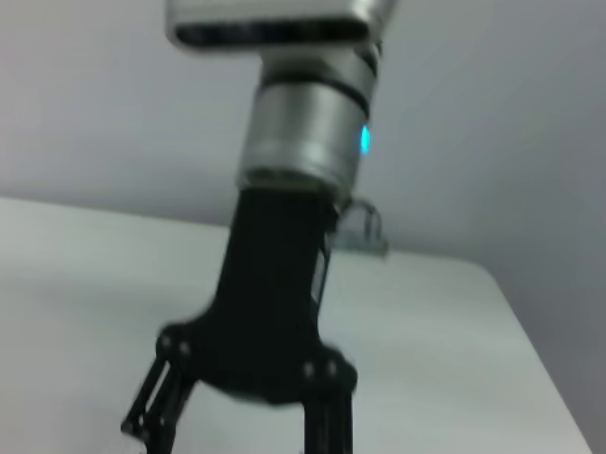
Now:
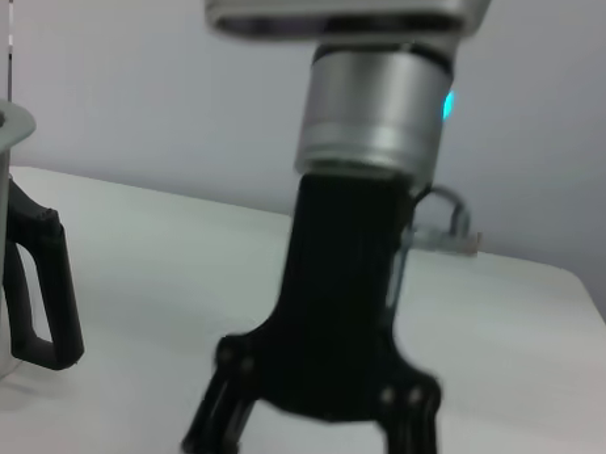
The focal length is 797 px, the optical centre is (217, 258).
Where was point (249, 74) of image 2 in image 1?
[154, 83]
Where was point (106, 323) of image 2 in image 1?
[19, 361]
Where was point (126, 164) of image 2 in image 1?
[34, 181]
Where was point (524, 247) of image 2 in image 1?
[434, 241]
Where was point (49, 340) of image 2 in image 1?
out of view
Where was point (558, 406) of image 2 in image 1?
[473, 407]
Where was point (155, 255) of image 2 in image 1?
[68, 279]
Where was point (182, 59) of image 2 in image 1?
[84, 72]
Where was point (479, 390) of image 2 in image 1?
[398, 397]
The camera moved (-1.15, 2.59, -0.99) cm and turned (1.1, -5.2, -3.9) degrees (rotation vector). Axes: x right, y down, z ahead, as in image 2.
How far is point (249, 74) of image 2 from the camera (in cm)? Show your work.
In image 1: (154, 83)
Lens distortion: small
Corrected for the turn = (154, 83) rotated by (-1.1, 5.2, 3.9) degrees = (238, 98)
Disparity in y = 98 - 74 = 24 px
Pixels from centre = 98 - 258 = -160 px
Depth = (focal length * move down - pixels from centre * move ahead) / disparity = (797 * 2.59 - (-160) * (-0.99)) / 24 = (2064.23 - 158.4) / 24 = 1905.83 / 24 = 79.4 cm
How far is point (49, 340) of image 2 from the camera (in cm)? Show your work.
In image 1: out of view, so can't triangulate
Depth by eye: about 48.5 cm
